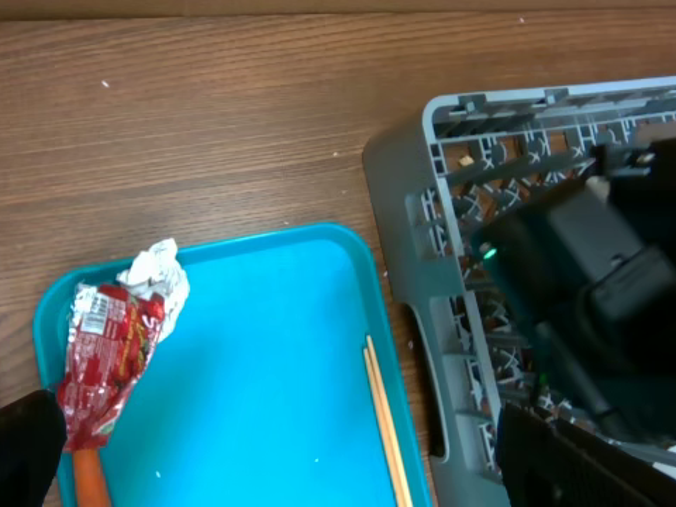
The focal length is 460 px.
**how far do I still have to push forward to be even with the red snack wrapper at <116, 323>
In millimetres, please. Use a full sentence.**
The forward offset of the red snack wrapper at <116, 323> from the gripper's fingertips along the gripper's axis is 227 mm.

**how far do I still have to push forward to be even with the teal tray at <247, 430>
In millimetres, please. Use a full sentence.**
The forward offset of the teal tray at <247, 430> from the gripper's fingertips along the gripper's axis is 225 mm.

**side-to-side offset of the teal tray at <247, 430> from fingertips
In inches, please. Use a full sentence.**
Relative to the jaws, the side-to-side position of the teal tray at <247, 430> is 1.2 in to the left.

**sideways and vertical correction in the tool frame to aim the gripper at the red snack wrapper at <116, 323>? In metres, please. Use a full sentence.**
The alignment correction needed for the red snack wrapper at <116, 323> in the gripper's frame is 0.130 m to the left and 0.134 m down.

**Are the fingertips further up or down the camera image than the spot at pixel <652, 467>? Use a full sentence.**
In the camera image, the fingertips appear further up.

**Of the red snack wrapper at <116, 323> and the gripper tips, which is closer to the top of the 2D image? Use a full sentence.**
The red snack wrapper at <116, 323> is closer to the top edge than the gripper tips.

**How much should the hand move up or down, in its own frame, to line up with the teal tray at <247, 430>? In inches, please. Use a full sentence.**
The up/down offset of the teal tray at <247, 430> from the tool axis, in the gripper's own frame, is 9.7 in down.

